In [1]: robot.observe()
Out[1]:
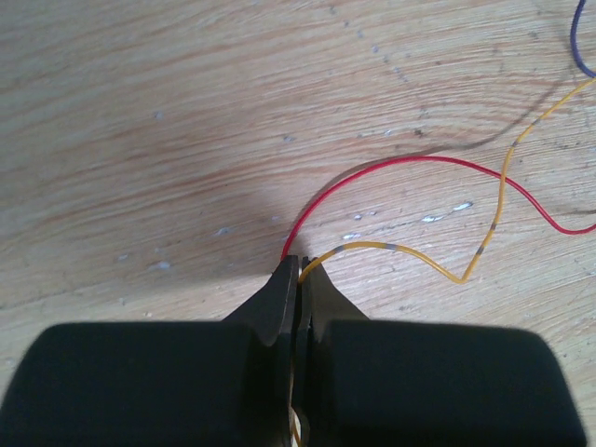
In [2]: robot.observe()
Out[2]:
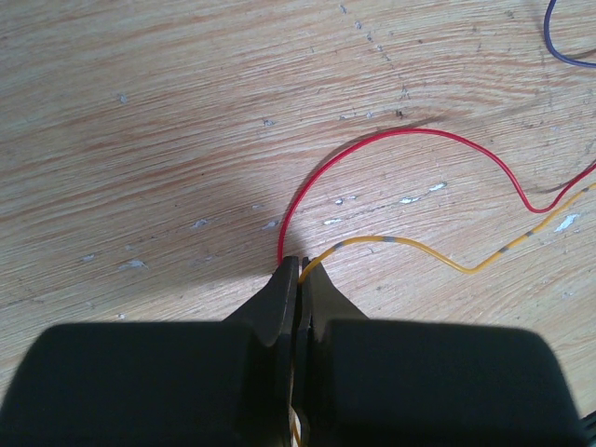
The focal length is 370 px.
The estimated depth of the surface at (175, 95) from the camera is 11.3 cm.
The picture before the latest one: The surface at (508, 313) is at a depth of 19.3 cm.
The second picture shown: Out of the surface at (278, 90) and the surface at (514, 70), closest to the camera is the surface at (278, 90).
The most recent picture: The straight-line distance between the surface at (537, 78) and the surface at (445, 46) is 5.5 cm.
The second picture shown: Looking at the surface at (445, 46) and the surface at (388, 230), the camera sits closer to the surface at (445, 46).
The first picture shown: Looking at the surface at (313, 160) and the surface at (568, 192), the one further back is the surface at (568, 192).
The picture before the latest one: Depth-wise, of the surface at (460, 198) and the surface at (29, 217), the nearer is the surface at (29, 217).
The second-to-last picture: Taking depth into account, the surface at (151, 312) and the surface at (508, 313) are 17.9 cm apart.
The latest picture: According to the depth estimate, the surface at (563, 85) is 16.8 cm from the camera.
